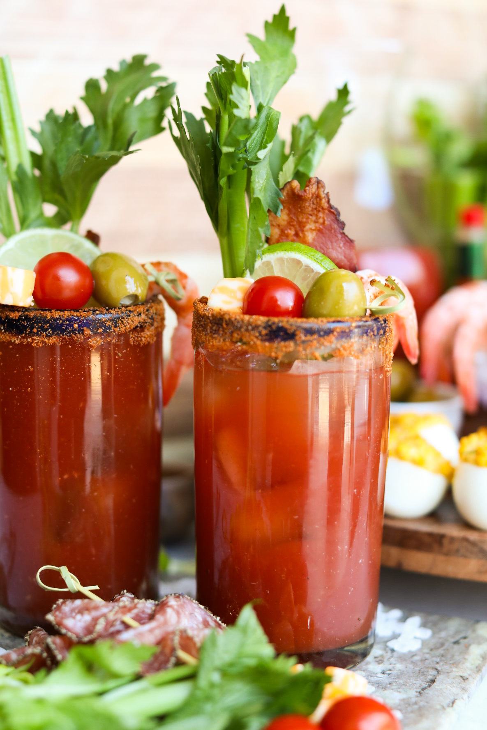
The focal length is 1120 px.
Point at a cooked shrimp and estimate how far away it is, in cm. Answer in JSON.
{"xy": [181, 330], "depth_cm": 55.7}
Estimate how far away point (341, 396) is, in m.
0.452
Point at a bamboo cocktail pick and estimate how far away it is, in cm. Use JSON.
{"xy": [76, 588], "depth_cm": 43.7}
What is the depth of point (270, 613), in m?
0.465
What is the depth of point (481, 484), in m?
0.534
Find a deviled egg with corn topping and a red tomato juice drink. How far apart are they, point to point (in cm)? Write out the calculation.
Deviled egg with corn topping: at (418, 464), depth ≈ 55.0 cm
Red tomato juice drink: at (293, 474), depth ≈ 45.3 cm
Offset across the image ≈ 6.6 cm
Depth offset = 55.0 − 45.3 = 9.7 cm
Distance = √(offset across the image² + depth offset²) = √(6.6² + 9.7²) = 11.7 cm
